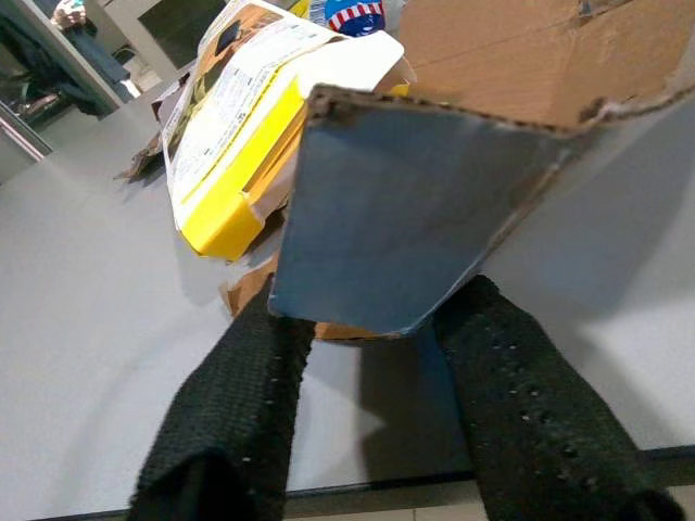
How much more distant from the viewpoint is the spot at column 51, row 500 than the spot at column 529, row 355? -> Seen from the camera, the spot at column 51, row 500 lies further off than the spot at column 529, row 355 by about 5.5cm.
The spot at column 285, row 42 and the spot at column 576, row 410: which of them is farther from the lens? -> In terms of distance to the camera, between the spot at column 285, row 42 and the spot at column 576, row 410 the larger belongs to the spot at column 285, row 42.
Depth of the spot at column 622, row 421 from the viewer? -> The spot at column 622, row 421 appears at a camera distance of 7.1cm.
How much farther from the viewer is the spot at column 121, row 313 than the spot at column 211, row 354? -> With the spot at column 211, row 354 set to zero depth, the spot at column 121, row 313 sits at 11.4cm.
